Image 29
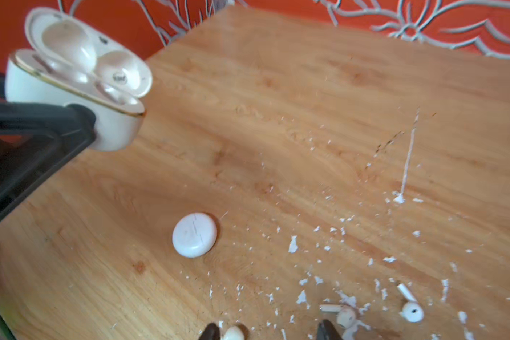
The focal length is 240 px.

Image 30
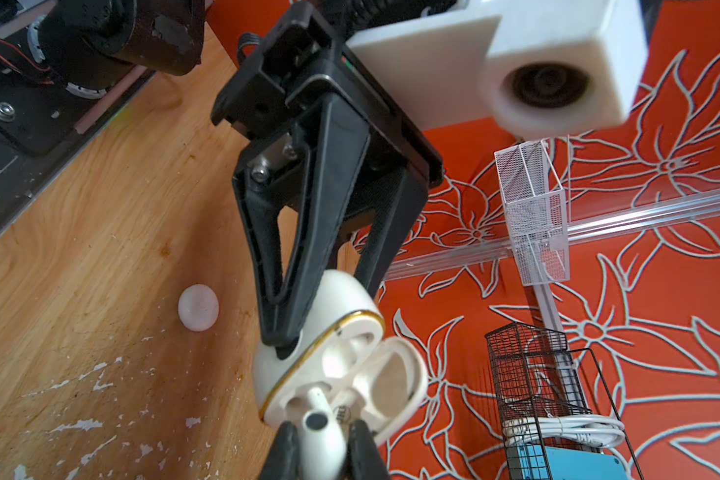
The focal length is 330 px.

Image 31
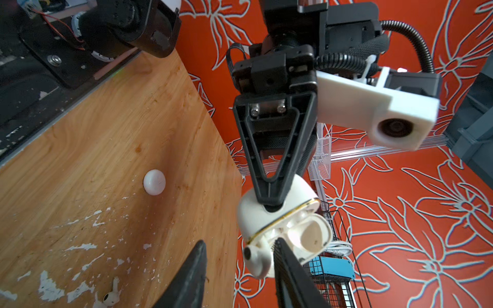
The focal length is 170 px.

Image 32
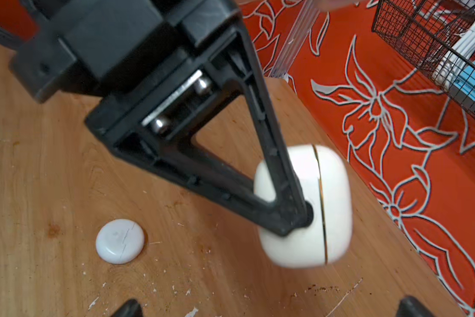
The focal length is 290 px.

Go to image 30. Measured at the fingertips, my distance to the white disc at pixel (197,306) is 30.8 cm.
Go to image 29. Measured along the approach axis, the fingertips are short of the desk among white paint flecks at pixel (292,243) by 16.2 cm.
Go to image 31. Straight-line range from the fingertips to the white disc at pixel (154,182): 30.7 cm.
